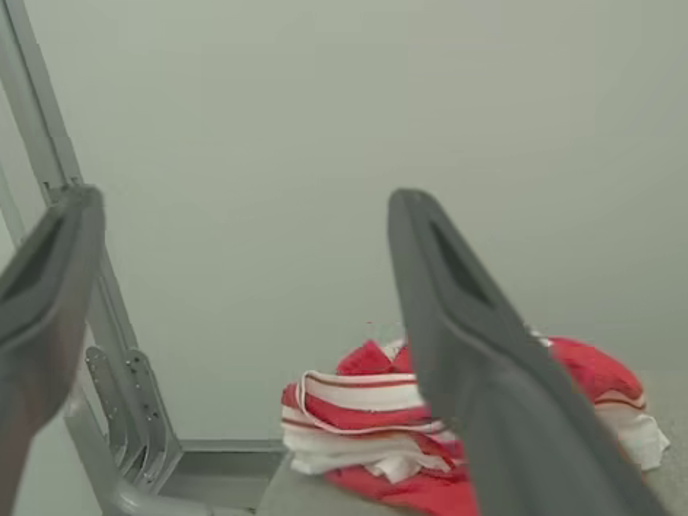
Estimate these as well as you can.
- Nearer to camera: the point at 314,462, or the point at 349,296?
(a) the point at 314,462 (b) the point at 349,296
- a
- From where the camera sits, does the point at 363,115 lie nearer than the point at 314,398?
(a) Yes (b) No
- b
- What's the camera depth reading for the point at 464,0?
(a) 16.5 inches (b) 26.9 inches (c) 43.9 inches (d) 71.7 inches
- b
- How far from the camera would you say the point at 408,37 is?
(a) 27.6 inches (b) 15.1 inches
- a
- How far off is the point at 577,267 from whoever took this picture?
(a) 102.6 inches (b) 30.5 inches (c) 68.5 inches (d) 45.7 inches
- b
